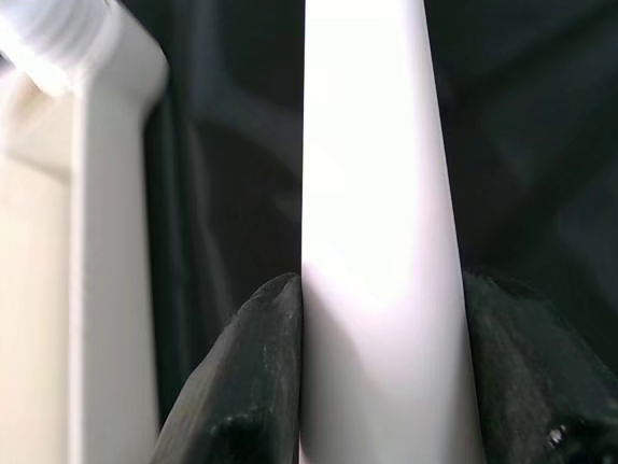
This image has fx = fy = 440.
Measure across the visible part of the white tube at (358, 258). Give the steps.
Real span ≈ 3.2 cm
Edge pixels: (303, 258), (458, 258)
Span in the image = 458 - 303 = 155 px
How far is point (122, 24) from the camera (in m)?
0.18
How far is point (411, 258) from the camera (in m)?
0.08
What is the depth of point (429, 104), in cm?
10.1
